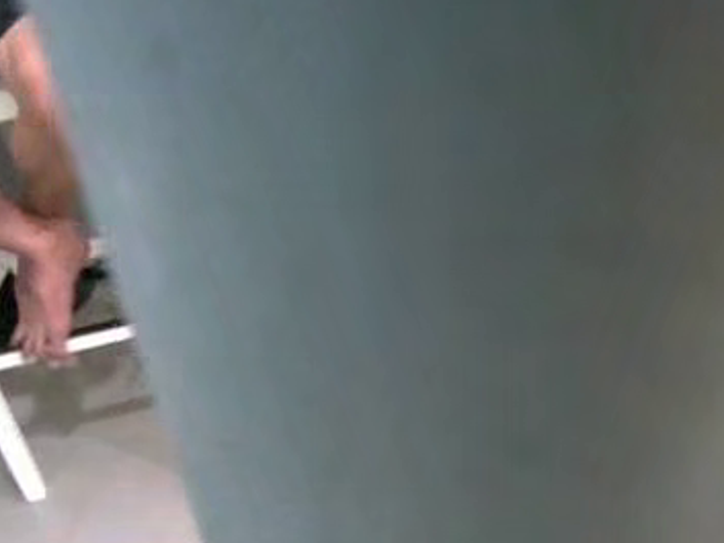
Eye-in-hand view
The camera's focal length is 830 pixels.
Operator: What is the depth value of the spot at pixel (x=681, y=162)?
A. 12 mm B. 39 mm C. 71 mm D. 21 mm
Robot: B.
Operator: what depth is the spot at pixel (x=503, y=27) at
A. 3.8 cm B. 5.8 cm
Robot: A.
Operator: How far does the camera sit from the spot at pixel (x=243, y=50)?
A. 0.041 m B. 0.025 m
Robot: A.
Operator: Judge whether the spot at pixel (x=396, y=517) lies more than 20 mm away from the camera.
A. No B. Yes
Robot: B.
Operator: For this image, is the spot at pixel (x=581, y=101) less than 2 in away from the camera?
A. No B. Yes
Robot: B.
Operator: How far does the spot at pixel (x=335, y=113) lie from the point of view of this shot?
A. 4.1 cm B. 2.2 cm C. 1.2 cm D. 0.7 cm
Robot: A.
